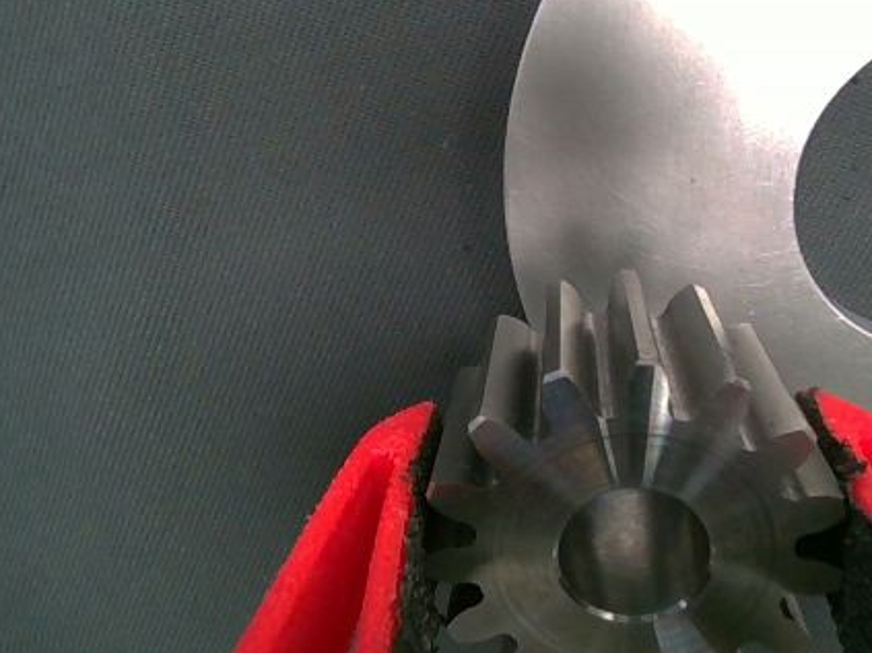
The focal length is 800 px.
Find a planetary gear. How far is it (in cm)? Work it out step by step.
Location: (635, 548)
Endpoints: (429, 492), (840, 492)
Span in pixels = 840 − 429 = 411 px
Actual span ≈ 4.0 cm
Depth = focal length × actual span ÷ span in pixels = 800 × 4.0 ÷ 411 = 7.8 cm
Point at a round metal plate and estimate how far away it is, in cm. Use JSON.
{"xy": [685, 116], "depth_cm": 11.0}
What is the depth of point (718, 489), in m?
0.077
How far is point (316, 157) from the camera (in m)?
0.120
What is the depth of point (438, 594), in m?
0.085
